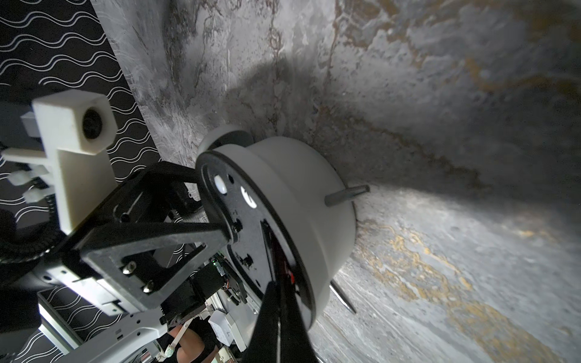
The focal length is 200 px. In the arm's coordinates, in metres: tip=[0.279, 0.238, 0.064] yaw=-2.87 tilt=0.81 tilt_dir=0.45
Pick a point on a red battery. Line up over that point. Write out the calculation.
Red battery: at (292, 279)
Spot straight below the gripper: (350, 224)
Offset right in the image ≈ 0.003 m
Offset up in the image ≈ 0.012 m (as if seen from straight overhead; perspective puts the point's pixel below the landing spot)
Image right, in the arm's axes = (cos(yaw), sin(yaw)) = (cos(-2.87), sin(-2.87)) = (-0.963, -0.268)
Image up, in the arm's axes = (-sin(yaw), cos(yaw)) = (0.268, -0.963)
Move = offset right * image right + offset up * image up = 0.003 * (-0.963, -0.268) + 0.012 * (0.268, -0.963) = (0.000, -0.012) m
New position = tip + move = (0.279, 0.238) + (0.000, -0.012) = (0.279, 0.226) m
Distance to move = sqrt(0.000^2 + (-0.012)^2) = 0.012 m
Lined up already (within 0.02 m)? 0.012 < 0.02, so yes
